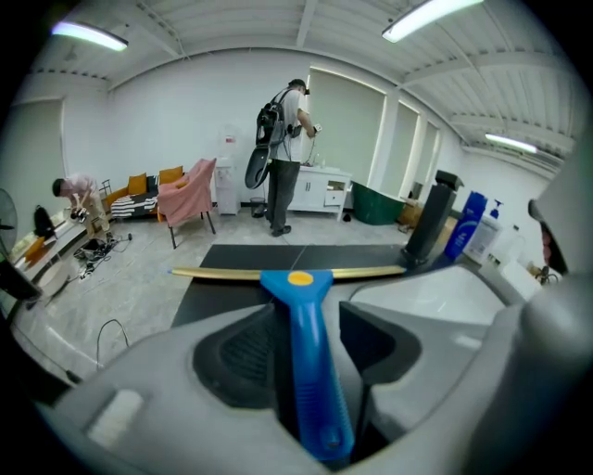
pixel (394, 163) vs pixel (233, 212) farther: pixel (394, 163)
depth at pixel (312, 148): 7 ft
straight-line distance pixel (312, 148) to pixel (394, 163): 6 ft
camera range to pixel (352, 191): 7 ft
